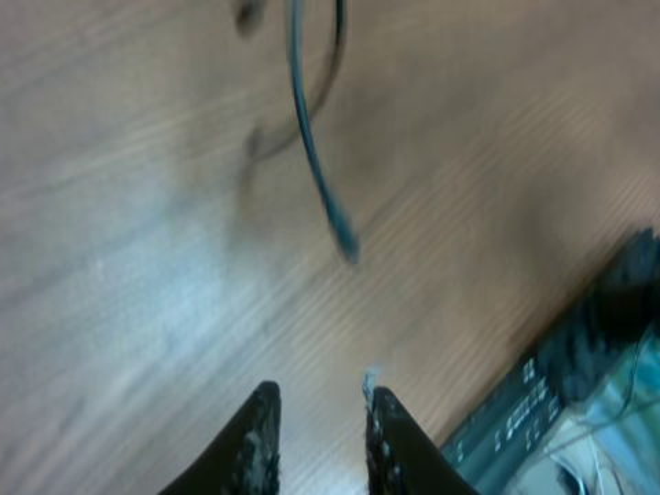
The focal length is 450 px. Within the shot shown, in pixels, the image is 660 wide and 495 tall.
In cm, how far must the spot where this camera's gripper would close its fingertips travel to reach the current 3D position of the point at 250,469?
3.1

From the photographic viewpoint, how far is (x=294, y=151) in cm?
41.8

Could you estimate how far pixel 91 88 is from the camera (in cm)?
37.6

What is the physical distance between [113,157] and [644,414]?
571 millimetres

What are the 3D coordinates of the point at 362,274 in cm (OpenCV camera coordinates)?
(2.9, 2.4, 40.3)

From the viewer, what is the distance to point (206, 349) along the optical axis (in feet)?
1.132

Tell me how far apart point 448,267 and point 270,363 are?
19.4 centimetres

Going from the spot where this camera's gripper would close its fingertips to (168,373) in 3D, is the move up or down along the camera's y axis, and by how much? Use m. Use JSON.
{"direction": "down", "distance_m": 0.060}

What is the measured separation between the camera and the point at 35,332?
314 millimetres

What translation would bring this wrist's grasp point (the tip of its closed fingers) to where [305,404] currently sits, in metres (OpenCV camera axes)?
(-0.019, 0.092, 0.261)

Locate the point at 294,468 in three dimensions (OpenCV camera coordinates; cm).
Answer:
(-2.7, 16.9, 34.0)

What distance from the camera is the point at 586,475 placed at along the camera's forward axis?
0.409m

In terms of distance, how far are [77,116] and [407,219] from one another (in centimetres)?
30.2

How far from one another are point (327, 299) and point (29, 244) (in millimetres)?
233

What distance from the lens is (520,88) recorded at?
21.09 inches

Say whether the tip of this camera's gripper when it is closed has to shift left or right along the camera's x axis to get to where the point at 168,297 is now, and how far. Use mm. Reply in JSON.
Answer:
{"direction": "left", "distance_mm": 125}

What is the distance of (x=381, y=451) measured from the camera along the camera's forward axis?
3.11 inches

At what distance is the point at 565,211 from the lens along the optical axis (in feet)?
1.642

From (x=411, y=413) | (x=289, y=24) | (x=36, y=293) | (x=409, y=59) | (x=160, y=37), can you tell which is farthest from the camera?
(x=409, y=59)

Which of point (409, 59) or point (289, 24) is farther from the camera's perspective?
point (409, 59)

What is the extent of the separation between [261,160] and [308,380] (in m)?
0.196

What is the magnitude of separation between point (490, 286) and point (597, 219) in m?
0.182

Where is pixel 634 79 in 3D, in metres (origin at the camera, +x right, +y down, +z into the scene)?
(0.422, -0.233, 0.612)

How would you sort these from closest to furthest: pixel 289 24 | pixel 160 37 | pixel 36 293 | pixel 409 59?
pixel 36 293 → pixel 160 37 → pixel 289 24 → pixel 409 59

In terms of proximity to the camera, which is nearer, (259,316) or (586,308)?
(259,316)

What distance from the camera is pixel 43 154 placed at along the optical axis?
1.147 feet

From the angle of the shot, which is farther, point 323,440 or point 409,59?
point 409,59
